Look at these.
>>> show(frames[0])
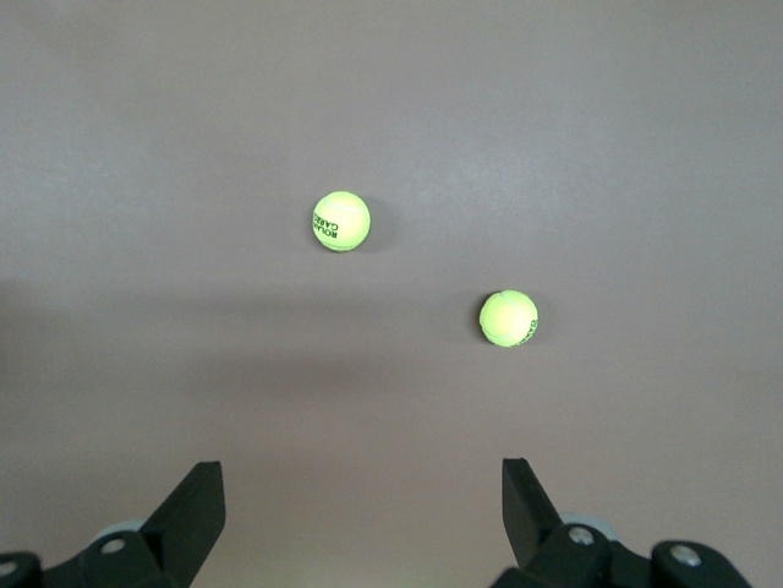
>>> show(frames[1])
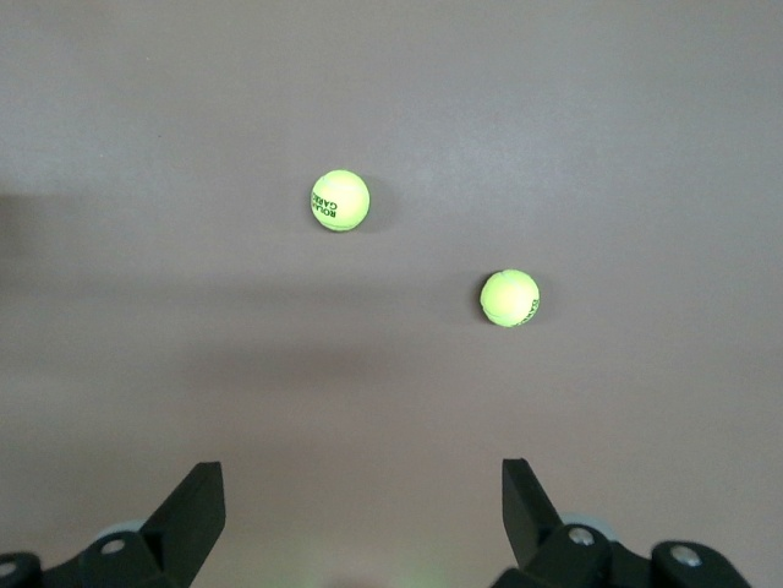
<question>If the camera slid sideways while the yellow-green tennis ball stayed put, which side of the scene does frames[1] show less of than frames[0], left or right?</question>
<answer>left</answer>
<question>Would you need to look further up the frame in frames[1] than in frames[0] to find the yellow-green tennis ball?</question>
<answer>yes</answer>
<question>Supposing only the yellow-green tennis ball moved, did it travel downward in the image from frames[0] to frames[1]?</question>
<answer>no</answer>
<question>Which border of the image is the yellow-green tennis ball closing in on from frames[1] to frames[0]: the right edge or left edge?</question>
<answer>right edge</answer>
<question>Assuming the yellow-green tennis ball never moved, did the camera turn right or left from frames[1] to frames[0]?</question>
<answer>left</answer>
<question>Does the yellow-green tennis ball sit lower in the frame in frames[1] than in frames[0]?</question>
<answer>no</answer>
